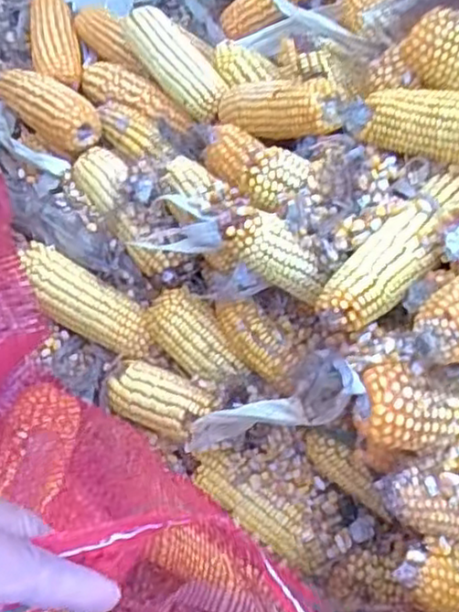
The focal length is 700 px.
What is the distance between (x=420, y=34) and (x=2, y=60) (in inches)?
18.69

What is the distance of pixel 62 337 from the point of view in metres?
0.633

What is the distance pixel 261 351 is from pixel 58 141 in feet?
0.921

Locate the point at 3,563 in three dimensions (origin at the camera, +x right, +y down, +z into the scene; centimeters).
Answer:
(-6.2, 7.1, 19.1)

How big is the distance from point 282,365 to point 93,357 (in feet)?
0.642

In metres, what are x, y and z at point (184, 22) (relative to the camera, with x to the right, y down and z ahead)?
(-0.048, -0.303, 0.741)

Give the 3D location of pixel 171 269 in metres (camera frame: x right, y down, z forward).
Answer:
(-0.050, -0.031, 0.595)

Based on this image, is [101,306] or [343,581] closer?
[343,581]

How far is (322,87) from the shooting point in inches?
20.09

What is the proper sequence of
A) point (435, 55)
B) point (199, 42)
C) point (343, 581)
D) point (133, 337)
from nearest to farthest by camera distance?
1. point (435, 55)
2. point (343, 581)
3. point (133, 337)
4. point (199, 42)

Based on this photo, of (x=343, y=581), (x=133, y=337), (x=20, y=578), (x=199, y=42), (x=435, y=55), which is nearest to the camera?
(x=20, y=578)

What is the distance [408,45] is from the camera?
475 mm

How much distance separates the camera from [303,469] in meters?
0.551

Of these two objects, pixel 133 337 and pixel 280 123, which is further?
pixel 133 337

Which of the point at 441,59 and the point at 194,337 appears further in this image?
the point at 194,337

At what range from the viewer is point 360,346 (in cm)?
44.4

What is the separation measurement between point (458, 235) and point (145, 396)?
0.910ft

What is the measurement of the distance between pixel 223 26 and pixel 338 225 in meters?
0.357

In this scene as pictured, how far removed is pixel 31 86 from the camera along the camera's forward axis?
2.153 feet

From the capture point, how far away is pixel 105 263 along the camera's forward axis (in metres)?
0.610

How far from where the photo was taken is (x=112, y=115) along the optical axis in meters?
0.650

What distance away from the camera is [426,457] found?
0.418 meters

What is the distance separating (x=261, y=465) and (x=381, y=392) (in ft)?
0.570
